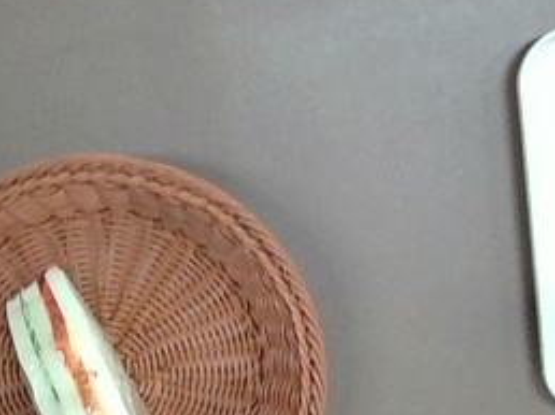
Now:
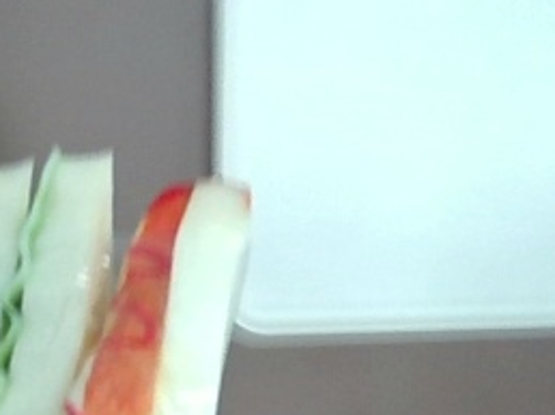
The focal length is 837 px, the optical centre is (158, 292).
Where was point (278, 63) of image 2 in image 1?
out of view
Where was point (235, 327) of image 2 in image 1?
out of view
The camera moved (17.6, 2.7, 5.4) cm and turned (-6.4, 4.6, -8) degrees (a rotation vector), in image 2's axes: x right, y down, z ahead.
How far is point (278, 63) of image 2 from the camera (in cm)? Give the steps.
Same point in image 1: out of view, so can't triangulate
Depth by eye: about 51.9 cm
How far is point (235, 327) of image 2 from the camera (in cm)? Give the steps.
Same point in image 1: out of view, so can't triangulate
Depth by eye: about 56.9 cm
